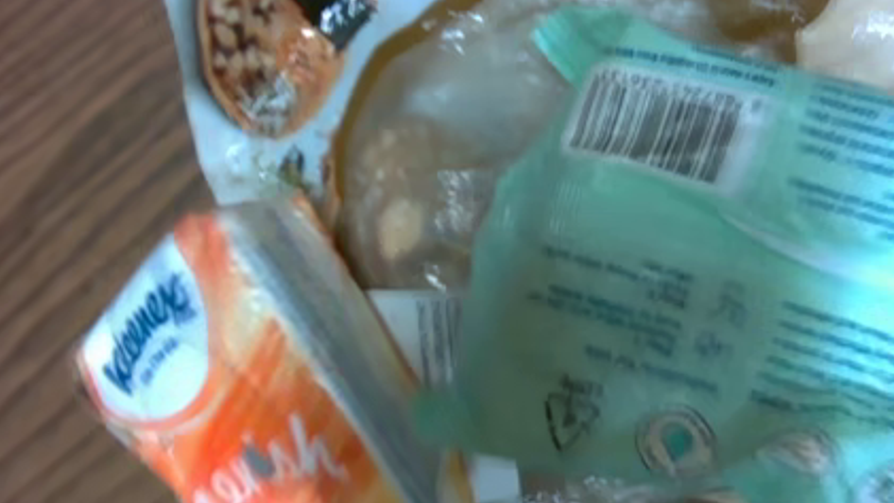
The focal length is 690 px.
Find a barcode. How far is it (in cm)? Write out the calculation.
Location: (661, 122)
Edges: (582, 103), (736, 142)
Size in pixels = √((736 - 582)² + (142 - 103)²) = 159 px
Actual size ≈ 2.5 cm
Depth = focal length × actual size / size in pixels = 690 × 2.5 / 159 = 10.8 cm
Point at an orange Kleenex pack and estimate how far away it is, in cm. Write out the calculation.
Location: (247, 376)
Edges: (175, 491), (395, 353)
Size in pixels = √((395 - 175)² + (491 - 353)²) = 260 px
Actual size ≈ 4.8 cm
Depth = focal length × actual size / size in pixels = 690 × 4.8 / 260 = 12.7 cm
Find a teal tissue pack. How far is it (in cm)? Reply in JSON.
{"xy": [812, 300], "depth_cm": 10.6}
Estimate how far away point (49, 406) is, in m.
0.181
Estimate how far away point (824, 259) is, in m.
0.105
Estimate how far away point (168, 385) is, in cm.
12.4
